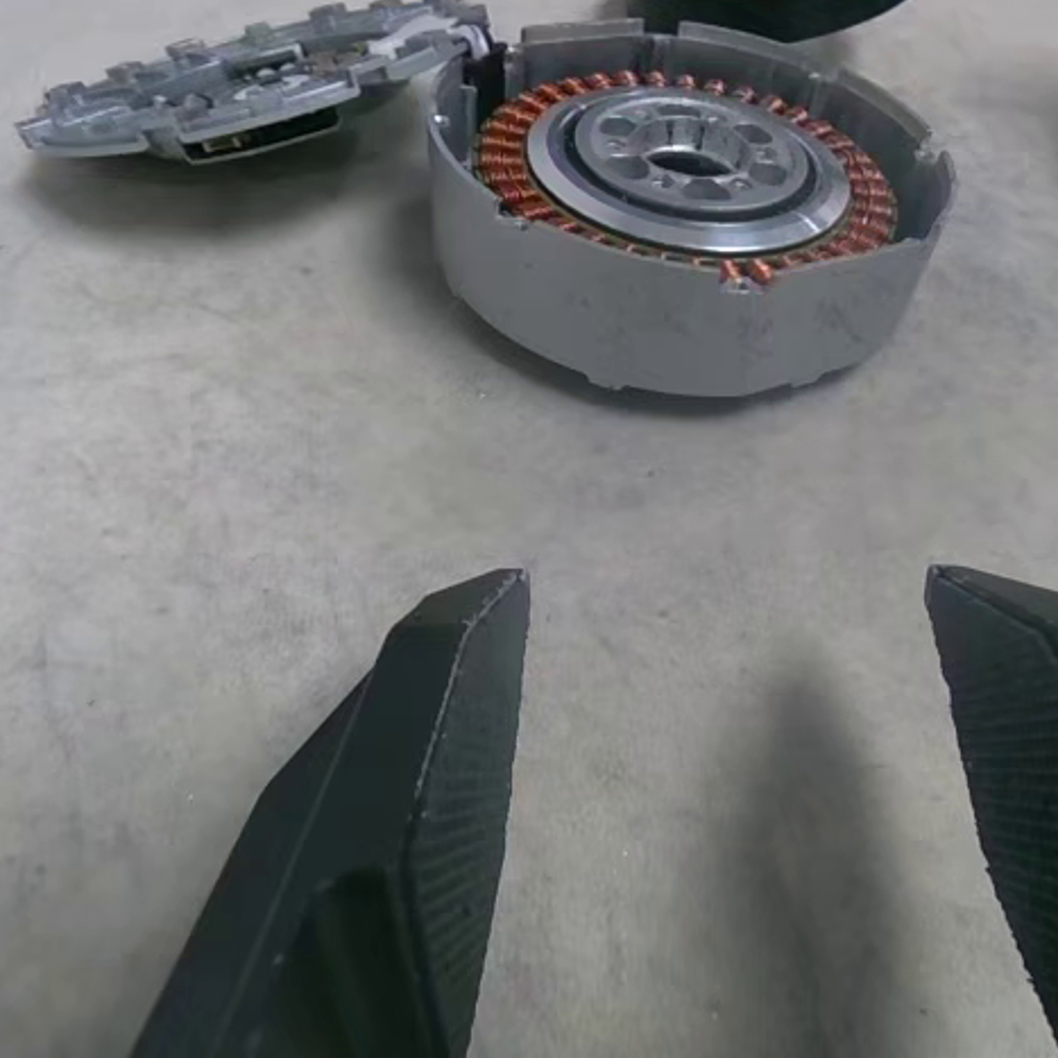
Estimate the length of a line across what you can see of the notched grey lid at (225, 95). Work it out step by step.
Actual span ≈ 7.0 cm
Endpoints: (28, 145), (487, 30)
Apparent span = √((487 - 28)² + (145 - 30)²) = 473 px
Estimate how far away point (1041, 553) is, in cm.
11.7
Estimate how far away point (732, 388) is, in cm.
12.2
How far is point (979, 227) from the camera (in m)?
0.171
